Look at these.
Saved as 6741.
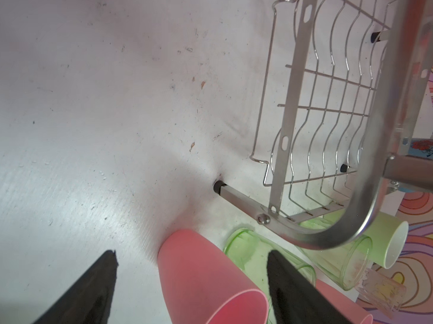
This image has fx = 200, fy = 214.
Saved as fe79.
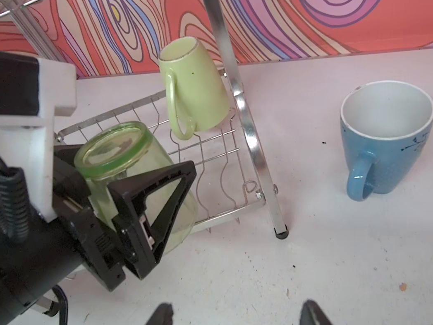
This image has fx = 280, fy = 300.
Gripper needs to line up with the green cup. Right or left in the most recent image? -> Left.
